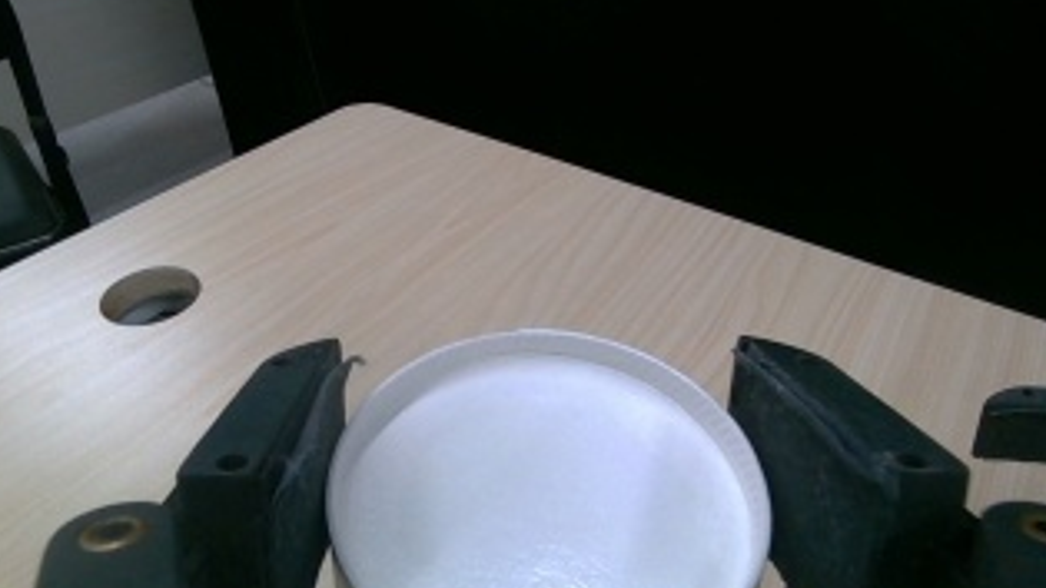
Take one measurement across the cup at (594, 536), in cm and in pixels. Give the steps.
Actual span ≈ 4.4 cm
Endpoints: (333, 536), (768, 536)
Apparent span = 768 - 333 = 435 px
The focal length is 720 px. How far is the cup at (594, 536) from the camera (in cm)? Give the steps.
Depth = focal length * actual span / apparent span = 720 * 4.4 / 435 = 7.3 cm
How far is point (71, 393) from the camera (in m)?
0.316
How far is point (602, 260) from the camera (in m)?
0.392
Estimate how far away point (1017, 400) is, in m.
0.199
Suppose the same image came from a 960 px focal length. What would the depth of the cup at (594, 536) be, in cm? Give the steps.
Depth = focal length * actual span / apparent span = 960 * 4.4 / 435 = 9.7 cm
